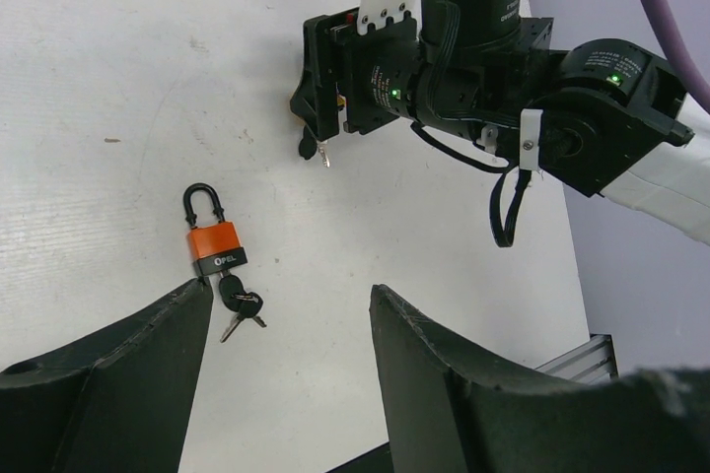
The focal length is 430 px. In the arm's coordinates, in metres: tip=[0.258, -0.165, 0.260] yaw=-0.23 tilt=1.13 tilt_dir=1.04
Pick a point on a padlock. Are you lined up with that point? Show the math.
Padlock: pixel (217, 248)
Where the gripper would land, going straight down: (141, 301)
Error right in the picture ≈ 0.057 m
Error up in the picture ≈ 0.047 m
Picture right, in the arm's axes = (cos(yaw), sin(yaw)) = (cos(-0.23), sin(-0.23)) = (0.974, -0.228)
Picture up, in the arm's axes = (-sin(yaw), cos(yaw)) = (0.228, 0.974)
Move = error right · picture right + error up · picture up = 0.057 · (0.974, -0.228) + 0.047 · (0.228, 0.974) = (0.066, 0.033) m
New position = tip + move = (0.258, -0.165) + (0.066, 0.033) = (0.324, -0.132) m
Length of the move = √(0.066² + 0.033²) = 0.074 m
Lined up (within 0.02 m)? 0.074 ≥ 0.02, so no
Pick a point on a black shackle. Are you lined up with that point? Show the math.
Black shackle: pixel (199, 186)
Where the gripper would land, going straight down: (141, 301)
Error right in the picture ≈ 0.043 m
Error up in the picture ≈ 0.106 m
Picture right, in the arm's axes = (cos(yaw), sin(yaw)) = (cos(-0.23), sin(-0.23)) = (0.974, -0.228)
Picture up, in the arm's axes = (-sin(yaw), cos(yaw)) = (0.228, 0.974)
Move = error right · picture right + error up · picture up = 0.043 · (0.974, -0.228) + 0.106 · (0.228, 0.974) = (0.066, 0.093) m
New position = tip + move = (0.258, -0.165) + (0.066, 0.093) = (0.324, -0.072) m
Length of the move = √(0.066² + 0.093²) = 0.114 m
Lined up (within 0.02 m)? 0.114 ≥ 0.02, so no
